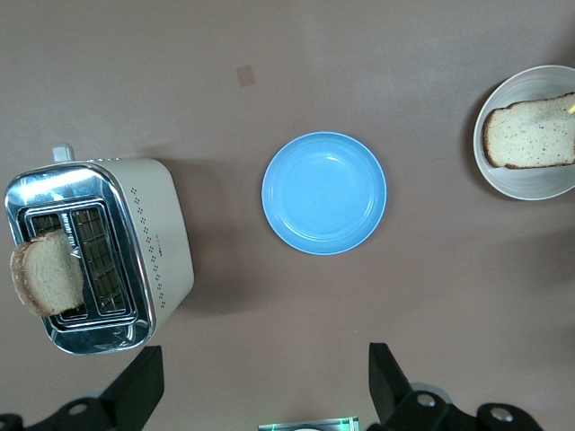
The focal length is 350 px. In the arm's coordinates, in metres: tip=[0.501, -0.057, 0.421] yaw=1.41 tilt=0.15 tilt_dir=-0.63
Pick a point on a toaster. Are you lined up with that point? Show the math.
Toaster: at (117, 210)
Going straight down, the gripper lands at: (300, 201)
Offset right in the image ~ -0.214 m
Offset up in the image ~ 0.021 m (measured in the arm's xy plane; from this camera angle, the point appears below the landing spot)
Image right, in the arm's axes = (cos(yaw), sin(yaw)) = (cos(1.41), sin(1.41)) = (0.160, 0.987)
Image up, in the arm's axes = (-sin(yaw), cos(yaw)) = (-0.987, 0.160)
Move = offset right * image right + offset up * image up = -0.214 * (0.160, 0.987) + 0.021 * (-0.987, 0.160) = (-0.055, -0.208) m
Target = tip + move = (0.501, -0.057) + (-0.055, -0.208) = (0.446, -0.265) m
Length of the move = sqrt((-0.055)**2 + (-0.208)**2) = 0.215 m
Lined up (within 0.02 m)? 0.215 >= 0.02, so no
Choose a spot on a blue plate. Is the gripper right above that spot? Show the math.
Blue plate: at (324, 189)
Going straight down, the gripper lands at: (300, 201)
Offset right in the image ~ 0.039 m
Offset up in the image ~ 0.020 m
Image right, in the arm's axes = (cos(yaw), sin(yaw)) = (cos(1.41), sin(1.41)) = (0.160, 0.987)
Image up, in the arm's axes = (-sin(yaw), cos(yaw)) = (-0.987, 0.160)
Move = offset right * image right + offset up * image up = 0.039 * (0.160, 0.987) + 0.020 * (-0.987, 0.160) = (-0.014, 0.042) m
Target = tip + move = (0.501, -0.057) + (-0.014, 0.042) = (0.487, -0.015) m
Length of the move = sqrt((-0.014)**2 + 0.042**2) = 0.044 m
Lined up (within 0.02 m)? 0.044 >= 0.02, so no
